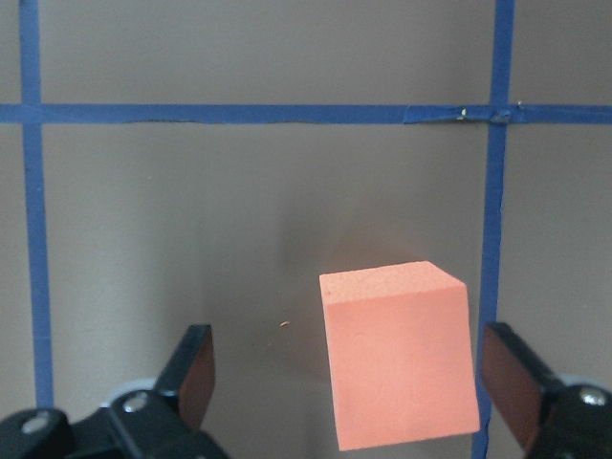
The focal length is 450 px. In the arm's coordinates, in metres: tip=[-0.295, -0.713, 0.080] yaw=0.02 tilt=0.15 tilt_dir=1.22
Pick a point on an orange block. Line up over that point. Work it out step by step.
Orange block: at (396, 319)
Going straight down, the gripper lands at: (340, 319)
Error right in the picture ≈ 0.023 m
Error up in the picture ≈ 0.000 m
Picture right, in the arm's axes = (cos(yaw), sin(yaw)) = (cos(0.02), sin(0.02)) = (1.000, 0.020)
Picture up, in the arm's axes = (-sin(yaw), cos(yaw)) = (-0.020, 1.000)
Move = error right * picture right + error up * picture up = 0.023 * (1.000, 0.020) + 0.000 * (-0.020, 1.000) = (0.023, 0.000) m
Goal = tip + move = (-0.295, -0.713) + (0.023, 0.000) = (-0.272, -0.713) m
Length of the move = sqrt(0.023^2 + 0.000^2) = 0.023 m
Lined up already (within 0.02 m)? 0.023 >= 0.02, so no
